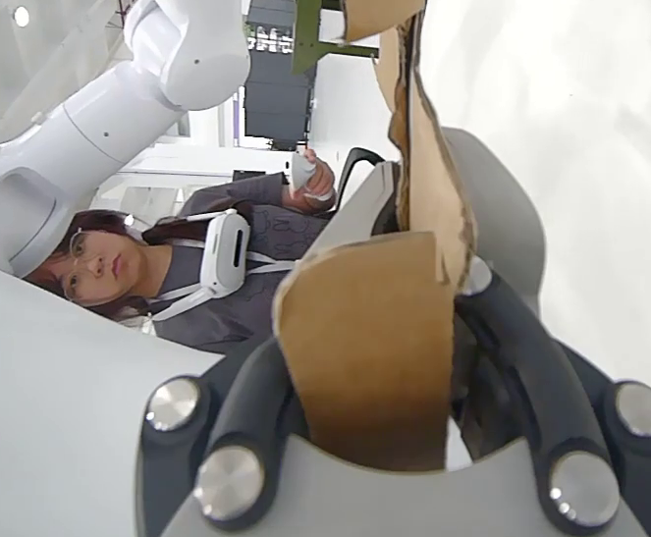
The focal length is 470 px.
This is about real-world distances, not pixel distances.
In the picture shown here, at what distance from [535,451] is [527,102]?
15.14 inches

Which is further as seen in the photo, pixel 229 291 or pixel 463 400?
pixel 229 291

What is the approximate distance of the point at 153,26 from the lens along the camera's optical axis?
0.433 metres

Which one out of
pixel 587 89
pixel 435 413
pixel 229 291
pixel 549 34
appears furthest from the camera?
pixel 229 291

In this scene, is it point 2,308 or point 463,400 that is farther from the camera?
point 2,308

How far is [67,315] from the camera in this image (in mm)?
462

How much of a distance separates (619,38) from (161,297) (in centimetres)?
95.4

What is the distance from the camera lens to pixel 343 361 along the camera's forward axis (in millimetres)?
79

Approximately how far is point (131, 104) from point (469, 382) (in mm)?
501

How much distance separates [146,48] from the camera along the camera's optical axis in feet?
1.483

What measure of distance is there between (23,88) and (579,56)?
682.7cm

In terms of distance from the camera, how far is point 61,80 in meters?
5.970

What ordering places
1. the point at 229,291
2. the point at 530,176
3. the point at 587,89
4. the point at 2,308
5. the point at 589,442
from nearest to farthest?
1. the point at 589,442
2. the point at 587,89
3. the point at 530,176
4. the point at 2,308
5. the point at 229,291

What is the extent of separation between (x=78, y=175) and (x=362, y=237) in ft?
1.740

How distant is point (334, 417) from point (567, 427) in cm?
3.7

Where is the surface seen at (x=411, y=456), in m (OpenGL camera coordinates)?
(0.015, -0.033, -0.089)

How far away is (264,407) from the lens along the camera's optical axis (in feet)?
0.255

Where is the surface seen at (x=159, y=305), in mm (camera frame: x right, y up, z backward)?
(-325, -67, -1033)

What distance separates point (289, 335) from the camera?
0.257 ft

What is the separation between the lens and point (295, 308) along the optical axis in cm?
7.6

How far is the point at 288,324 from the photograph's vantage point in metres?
0.078

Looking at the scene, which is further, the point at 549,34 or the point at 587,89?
the point at 549,34

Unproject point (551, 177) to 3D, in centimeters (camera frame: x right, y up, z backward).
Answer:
(17.9, 7.0, -35.2)
